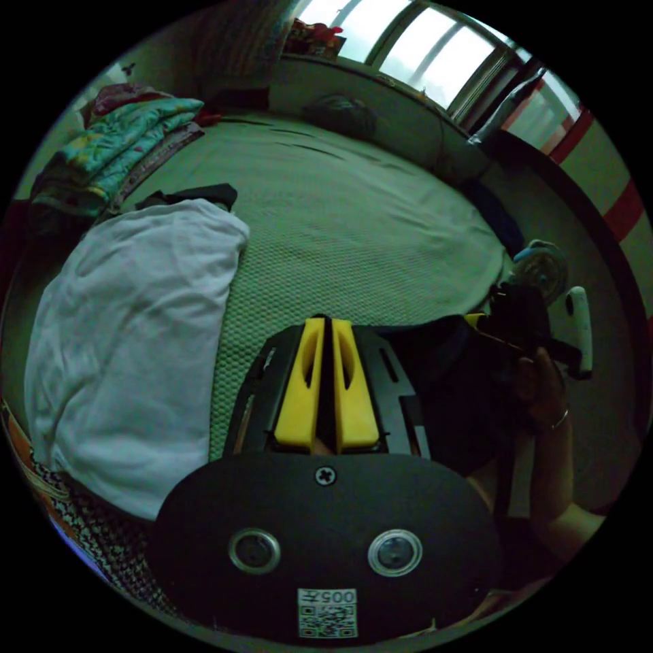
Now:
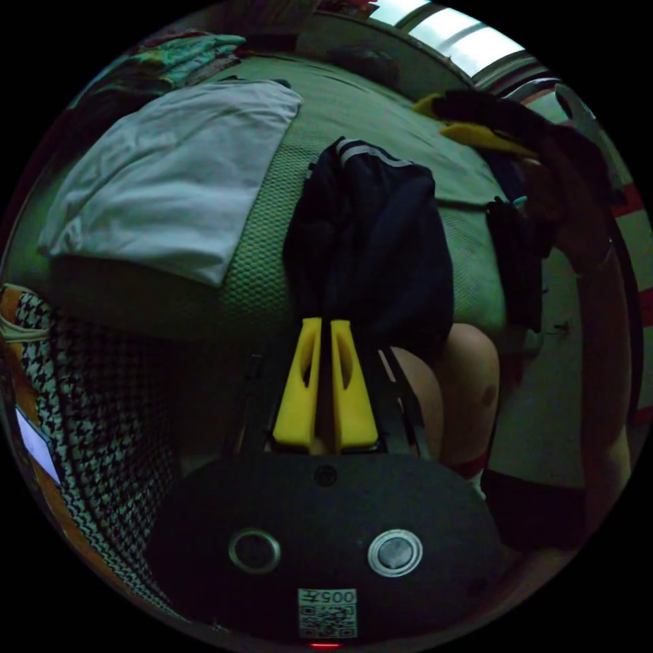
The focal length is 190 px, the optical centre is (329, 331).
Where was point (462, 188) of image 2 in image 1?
[463, 280]
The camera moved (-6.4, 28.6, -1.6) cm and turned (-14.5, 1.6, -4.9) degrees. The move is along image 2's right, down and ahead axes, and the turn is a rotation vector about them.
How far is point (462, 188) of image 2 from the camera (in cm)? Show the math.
Same point in image 1: (463, 280)
Lens distortion: too large to triangulate
Depth ≈ 49.4 cm
